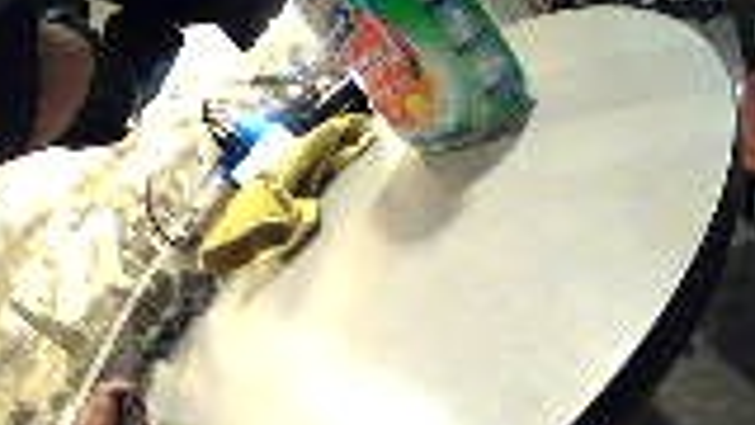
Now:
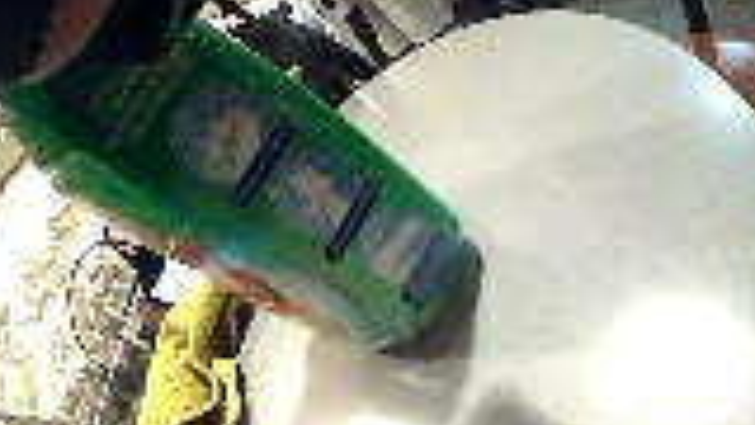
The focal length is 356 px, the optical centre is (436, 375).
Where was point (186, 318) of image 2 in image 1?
[279, 167]
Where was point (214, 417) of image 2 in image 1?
[284, 232]
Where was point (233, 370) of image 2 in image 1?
[312, 205]
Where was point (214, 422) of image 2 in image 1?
[282, 235]
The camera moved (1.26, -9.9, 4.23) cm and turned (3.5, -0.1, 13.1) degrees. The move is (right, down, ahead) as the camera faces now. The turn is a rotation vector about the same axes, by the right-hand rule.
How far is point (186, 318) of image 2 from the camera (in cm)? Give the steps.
Same point in image 1: (279, 167)
Lens distortion: too large to triangulate
Depth by eye ≈ 27.7 cm
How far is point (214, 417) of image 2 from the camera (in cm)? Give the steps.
Same point in image 1: (284, 232)
Lens distortion: too large to triangulate
Depth by eye ≈ 23.9 cm
